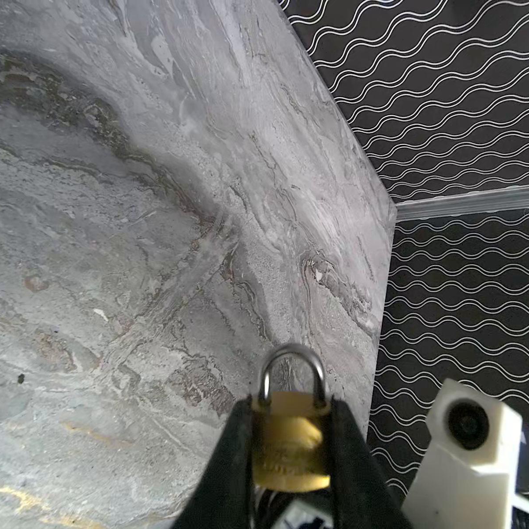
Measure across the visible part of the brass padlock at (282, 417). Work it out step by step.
Physical size ≈ 2.0 cm
Opposite edges: (253, 417), (326, 418)
Size in the image = √((326 − 253)² + (418 − 417)²) = 73 px
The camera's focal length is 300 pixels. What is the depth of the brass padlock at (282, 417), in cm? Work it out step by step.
Depth = focal length × physical size ÷ size in the image = 300 × 2.0 ÷ 73 = 8.2 cm
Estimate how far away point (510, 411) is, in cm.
13.8
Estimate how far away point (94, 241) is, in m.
0.250
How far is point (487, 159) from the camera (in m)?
0.647
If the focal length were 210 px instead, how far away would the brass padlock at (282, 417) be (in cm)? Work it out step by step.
Depth = focal length × physical size ÷ size in the image = 210 × 2.0 ÷ 73 = 5.8 cm
